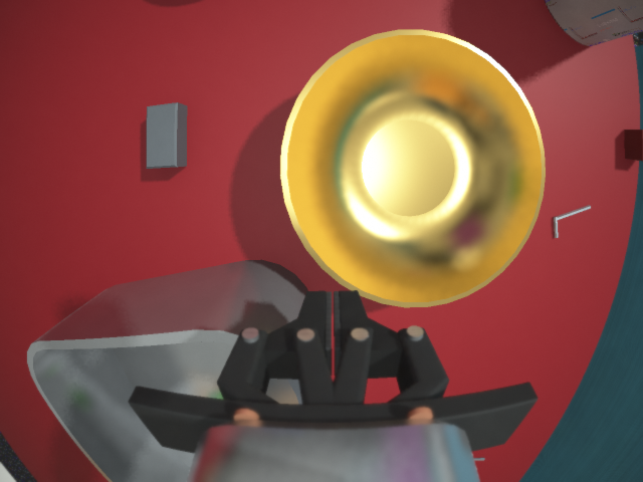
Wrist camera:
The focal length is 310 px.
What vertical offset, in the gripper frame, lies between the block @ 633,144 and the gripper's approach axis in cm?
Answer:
up: 6.9cm
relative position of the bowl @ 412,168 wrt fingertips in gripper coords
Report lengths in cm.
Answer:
right: 4.8cm, up: 2.7cm, forward: 9.4cm
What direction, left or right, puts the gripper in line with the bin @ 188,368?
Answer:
left
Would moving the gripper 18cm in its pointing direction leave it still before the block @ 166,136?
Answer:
no
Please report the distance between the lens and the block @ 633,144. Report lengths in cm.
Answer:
15.9cm
